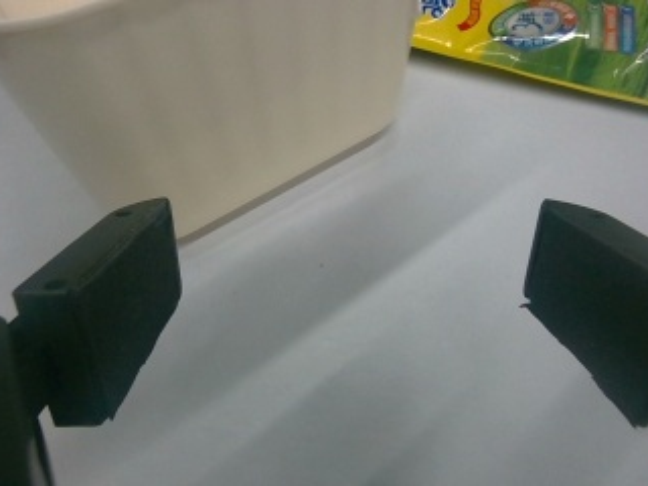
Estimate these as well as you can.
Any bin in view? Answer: yes
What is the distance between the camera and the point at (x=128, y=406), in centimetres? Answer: 13.0 cm
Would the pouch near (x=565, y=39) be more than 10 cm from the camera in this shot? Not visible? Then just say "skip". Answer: yes
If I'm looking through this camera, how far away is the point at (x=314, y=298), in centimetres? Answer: 15.0 cm
